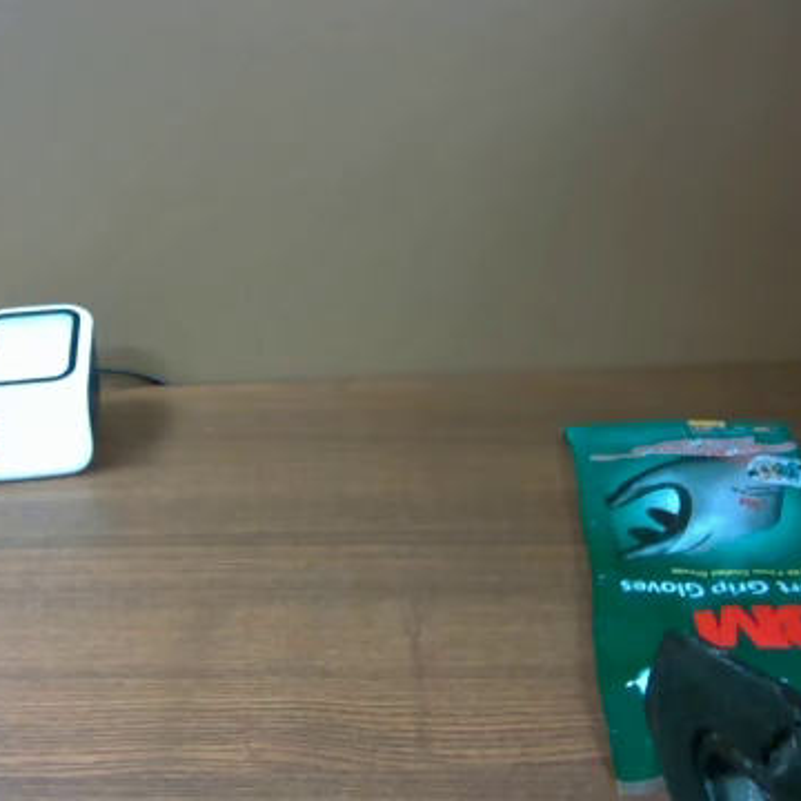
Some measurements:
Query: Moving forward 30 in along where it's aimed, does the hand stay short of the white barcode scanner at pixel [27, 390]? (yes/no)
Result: no
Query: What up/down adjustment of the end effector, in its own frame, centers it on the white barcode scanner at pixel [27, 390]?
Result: 5.0 in down
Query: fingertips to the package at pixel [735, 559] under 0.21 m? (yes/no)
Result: no
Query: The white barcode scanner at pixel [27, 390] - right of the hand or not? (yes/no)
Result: no
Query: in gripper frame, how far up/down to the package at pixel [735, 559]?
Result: 6.3 in down
